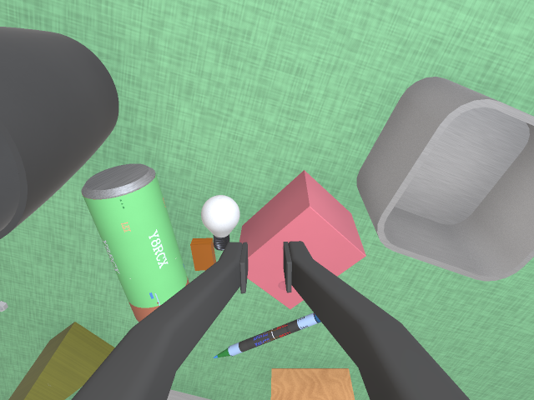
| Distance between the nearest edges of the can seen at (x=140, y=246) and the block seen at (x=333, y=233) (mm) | 53 mm |
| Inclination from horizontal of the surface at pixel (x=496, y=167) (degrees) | 0° |
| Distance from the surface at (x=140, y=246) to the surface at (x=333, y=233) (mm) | 141 mm |
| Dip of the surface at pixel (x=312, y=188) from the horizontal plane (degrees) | 90° |
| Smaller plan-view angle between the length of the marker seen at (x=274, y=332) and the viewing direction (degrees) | 55° |
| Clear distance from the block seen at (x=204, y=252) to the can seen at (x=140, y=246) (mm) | 8 mm |
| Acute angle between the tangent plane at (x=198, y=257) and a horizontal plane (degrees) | 0° |
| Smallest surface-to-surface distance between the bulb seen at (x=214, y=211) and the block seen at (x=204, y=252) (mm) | 7 mm |
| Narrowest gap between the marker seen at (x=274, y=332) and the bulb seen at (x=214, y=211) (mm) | 119 mm |
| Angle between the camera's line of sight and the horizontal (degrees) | 61° |
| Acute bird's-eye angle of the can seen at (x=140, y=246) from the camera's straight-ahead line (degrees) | 10° |
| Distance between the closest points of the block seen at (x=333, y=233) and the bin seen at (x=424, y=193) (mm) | 17 mm |
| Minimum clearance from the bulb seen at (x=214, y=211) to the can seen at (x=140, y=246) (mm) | 26 mm |
